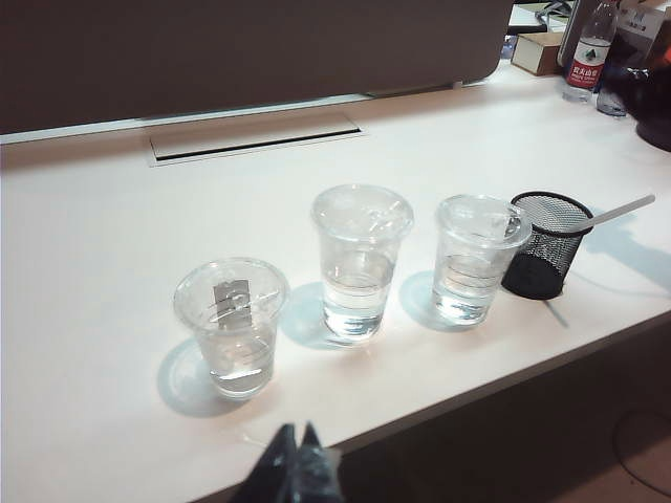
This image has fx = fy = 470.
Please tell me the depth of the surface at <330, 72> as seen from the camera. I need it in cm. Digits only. 95.5
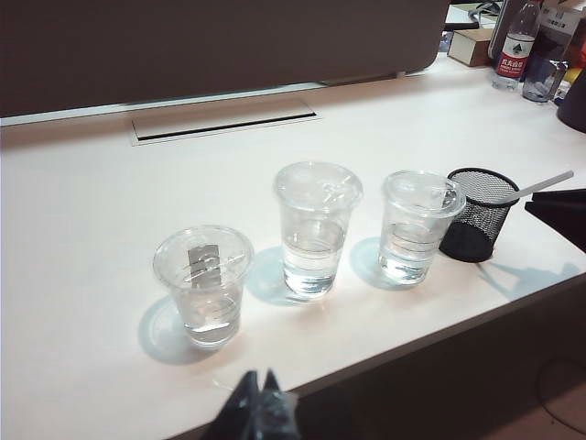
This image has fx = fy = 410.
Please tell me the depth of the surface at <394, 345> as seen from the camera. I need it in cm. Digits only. 46.4
